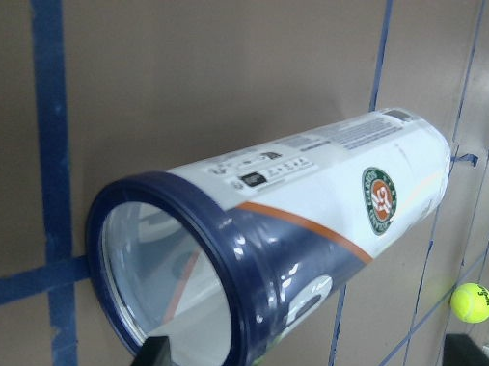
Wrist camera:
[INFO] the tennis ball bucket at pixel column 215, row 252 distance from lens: 5.0 inches
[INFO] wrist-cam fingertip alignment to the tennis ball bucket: 1.1 inches to the left; 1.5 inches up
